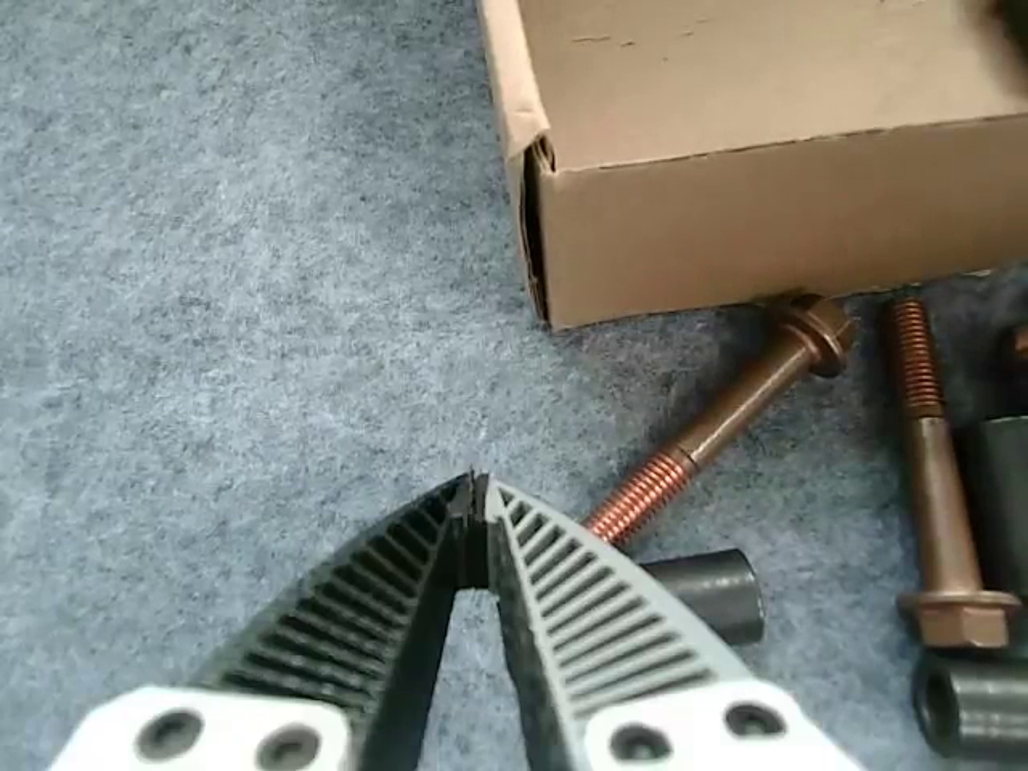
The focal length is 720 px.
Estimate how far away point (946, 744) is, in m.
0.12
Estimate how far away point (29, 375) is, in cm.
17.3
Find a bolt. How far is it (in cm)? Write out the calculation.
Location: (731, 410)
Edges: (654, 513), (834, 302)
Span in the image = √((834 - 654)² + (513 - 302)²) = 277 px
Physical span ≈ 5.7 cm
Depth = focal length × physical span / span in the image = 720 × 5.7 / 277 = 14.8 cm
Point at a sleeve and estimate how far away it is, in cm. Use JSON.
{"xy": [972, 707], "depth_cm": 12.1}
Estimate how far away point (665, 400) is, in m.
0.16
